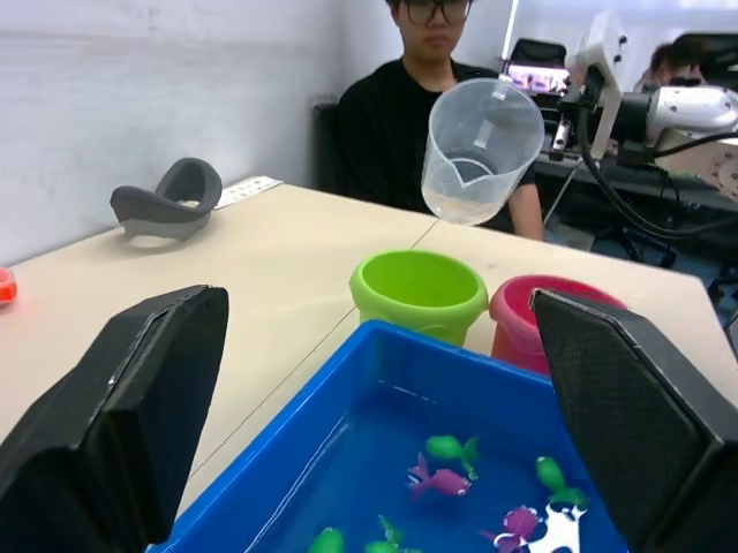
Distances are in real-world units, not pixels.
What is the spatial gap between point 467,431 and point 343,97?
0.89m

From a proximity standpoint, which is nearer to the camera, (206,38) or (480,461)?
(480,461)

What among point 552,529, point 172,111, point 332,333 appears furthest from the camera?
point 172,111

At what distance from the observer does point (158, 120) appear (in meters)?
0.69

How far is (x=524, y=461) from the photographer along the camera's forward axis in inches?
12.00

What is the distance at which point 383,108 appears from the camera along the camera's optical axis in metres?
0.99

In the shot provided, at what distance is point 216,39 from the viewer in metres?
0.74

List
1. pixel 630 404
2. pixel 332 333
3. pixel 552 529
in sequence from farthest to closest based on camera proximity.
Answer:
pixel 332 333 > pixel 552 529 > pixel 630 404

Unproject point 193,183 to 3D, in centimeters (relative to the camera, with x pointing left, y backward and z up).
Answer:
(26.2, -69.0, 13.9)

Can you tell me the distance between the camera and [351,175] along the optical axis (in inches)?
42.05

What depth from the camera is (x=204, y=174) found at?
680mm

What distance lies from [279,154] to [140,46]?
0.35 meters

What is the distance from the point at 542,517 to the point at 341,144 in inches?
35.90

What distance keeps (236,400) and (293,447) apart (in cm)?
12.5

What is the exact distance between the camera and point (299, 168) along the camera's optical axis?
3.345 ft

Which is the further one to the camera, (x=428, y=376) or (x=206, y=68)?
(x=206, y=68)

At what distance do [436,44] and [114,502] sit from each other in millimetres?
1019

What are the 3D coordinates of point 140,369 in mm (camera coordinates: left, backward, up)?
(31, -63, -13)

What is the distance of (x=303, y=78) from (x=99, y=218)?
51.7 centimetres

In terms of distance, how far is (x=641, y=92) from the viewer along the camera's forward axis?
360 millimetres

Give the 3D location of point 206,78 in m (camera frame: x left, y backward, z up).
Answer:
(0.261, -0.743, 0.323)

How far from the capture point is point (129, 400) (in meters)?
0.06
